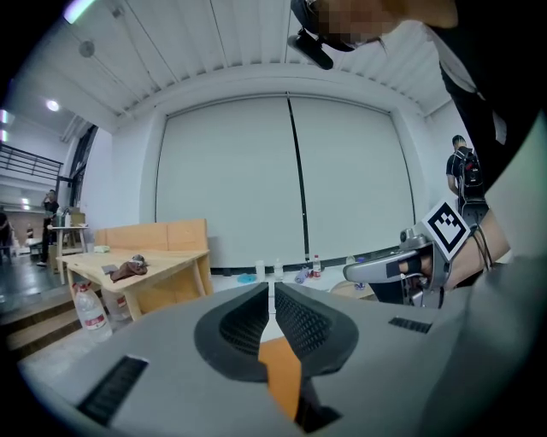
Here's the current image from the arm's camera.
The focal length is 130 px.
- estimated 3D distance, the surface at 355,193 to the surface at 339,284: 0.99m.
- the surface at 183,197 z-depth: 1.27m.
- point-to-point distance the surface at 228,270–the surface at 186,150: 1.48m.
